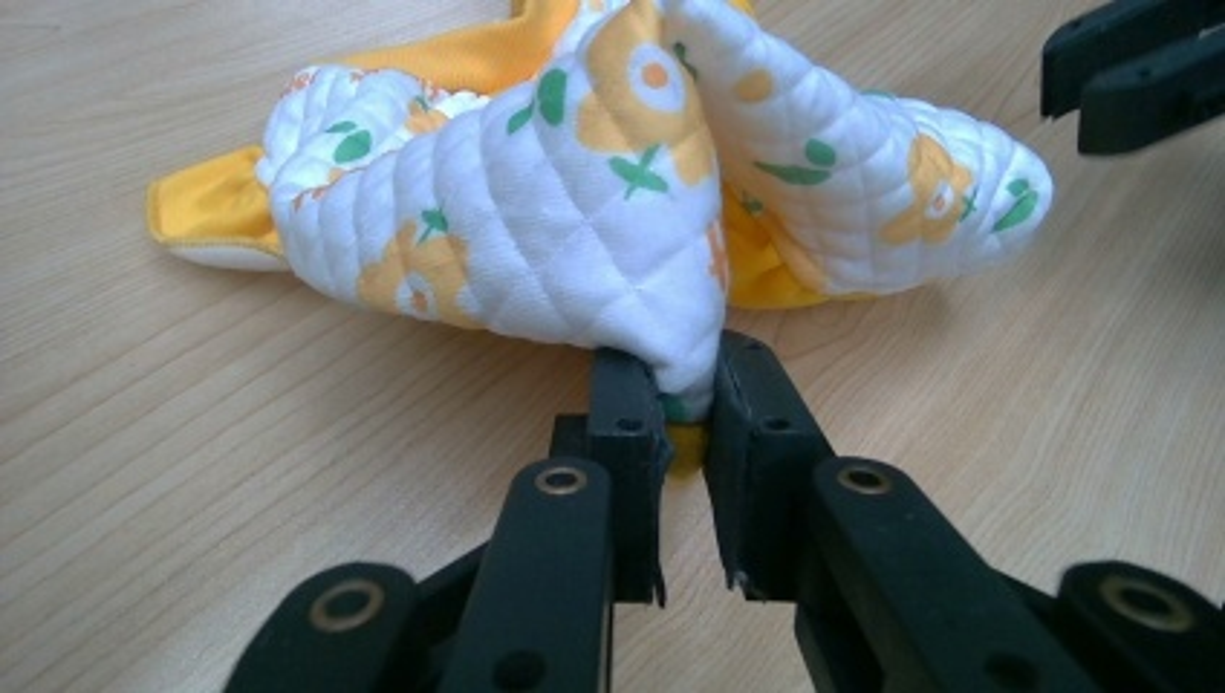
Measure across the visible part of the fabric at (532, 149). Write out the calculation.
Real span ≈ 17.7 cm
Opposite edges: (312, 69), (912, 288)
Span in pixels = √((912 - 312)² + (288 - 69)²) = 639 px
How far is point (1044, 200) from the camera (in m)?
0.16
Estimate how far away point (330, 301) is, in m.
0.19
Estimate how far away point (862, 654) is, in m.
0.07
